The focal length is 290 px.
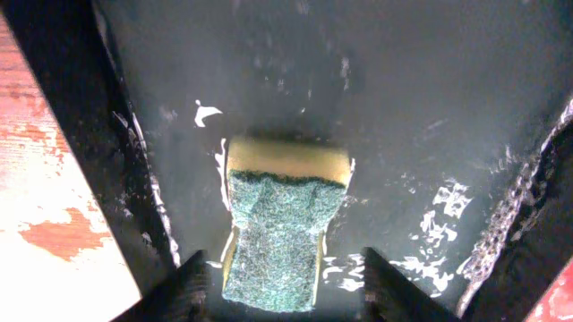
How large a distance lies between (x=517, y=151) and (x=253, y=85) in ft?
0.39

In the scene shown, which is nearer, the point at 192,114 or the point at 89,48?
the point at 89,48

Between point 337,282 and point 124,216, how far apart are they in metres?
0.13

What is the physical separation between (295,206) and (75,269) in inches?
7.11

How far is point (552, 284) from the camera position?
122 millimetres

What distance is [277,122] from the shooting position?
12.6cm

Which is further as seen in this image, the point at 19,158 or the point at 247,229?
the point at 19,158

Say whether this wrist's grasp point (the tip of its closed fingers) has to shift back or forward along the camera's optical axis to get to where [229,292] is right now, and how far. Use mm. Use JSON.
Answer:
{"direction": "forward", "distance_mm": 29}

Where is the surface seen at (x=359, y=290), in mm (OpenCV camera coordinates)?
(45, 82, 184)

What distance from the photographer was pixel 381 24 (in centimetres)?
10.4

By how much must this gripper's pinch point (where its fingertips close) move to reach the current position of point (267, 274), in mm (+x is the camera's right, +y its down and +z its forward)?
(-8, 13, 26)

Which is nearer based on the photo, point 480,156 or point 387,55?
point 387,55

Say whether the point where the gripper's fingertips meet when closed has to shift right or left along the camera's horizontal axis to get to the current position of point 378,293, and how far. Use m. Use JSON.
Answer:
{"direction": "right", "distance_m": 0.025}

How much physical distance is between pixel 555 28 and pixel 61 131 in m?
0.17

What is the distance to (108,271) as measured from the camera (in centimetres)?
19.7

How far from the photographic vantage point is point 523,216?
13.5cm

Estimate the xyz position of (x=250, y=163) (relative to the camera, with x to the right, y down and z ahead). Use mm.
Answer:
(-15, 1, 113)

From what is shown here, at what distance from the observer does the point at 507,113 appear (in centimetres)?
11.9

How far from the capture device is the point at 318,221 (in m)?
0.12

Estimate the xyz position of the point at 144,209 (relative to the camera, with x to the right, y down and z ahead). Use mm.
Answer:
(-69, 23, 140)

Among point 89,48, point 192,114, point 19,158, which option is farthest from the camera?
point 19,158

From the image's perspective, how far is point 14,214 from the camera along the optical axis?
171mm

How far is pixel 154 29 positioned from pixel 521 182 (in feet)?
0.56

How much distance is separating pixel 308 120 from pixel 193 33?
56 millimetres

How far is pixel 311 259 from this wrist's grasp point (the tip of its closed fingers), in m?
0.03

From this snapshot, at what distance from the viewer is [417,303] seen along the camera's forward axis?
61 mm

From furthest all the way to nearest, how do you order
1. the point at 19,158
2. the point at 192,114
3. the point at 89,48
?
the point at 19,158 → the point at 192,114 → the point at 89,48
